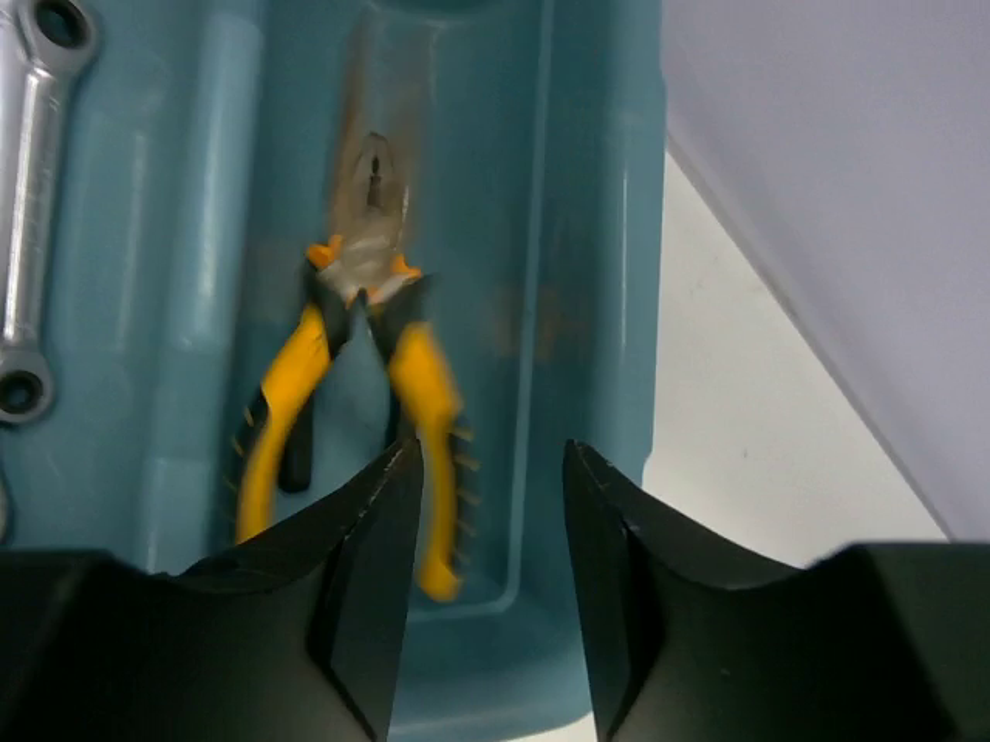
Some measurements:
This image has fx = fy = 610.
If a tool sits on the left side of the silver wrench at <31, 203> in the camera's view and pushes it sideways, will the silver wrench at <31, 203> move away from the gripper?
no

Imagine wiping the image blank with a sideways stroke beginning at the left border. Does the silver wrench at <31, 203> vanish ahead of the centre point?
yes

